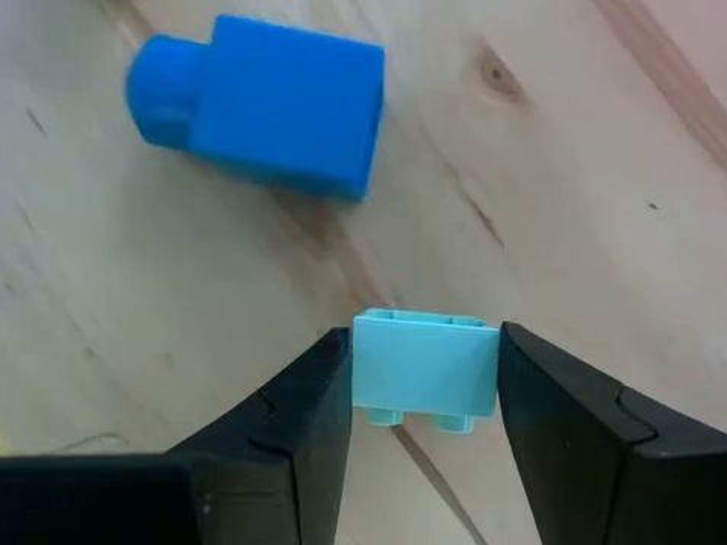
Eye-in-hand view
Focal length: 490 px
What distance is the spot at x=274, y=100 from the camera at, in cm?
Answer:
Looks like 10.5 centimetres.
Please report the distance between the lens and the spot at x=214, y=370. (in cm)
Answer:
About 13.7 centimetres.
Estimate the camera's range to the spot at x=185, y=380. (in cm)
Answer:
I'd say 13.7 centimetres.
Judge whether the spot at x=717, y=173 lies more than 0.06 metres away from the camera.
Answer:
Yes
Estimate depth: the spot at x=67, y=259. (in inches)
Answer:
I'd say 5.4 inches.
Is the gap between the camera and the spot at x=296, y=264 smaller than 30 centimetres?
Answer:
Yes
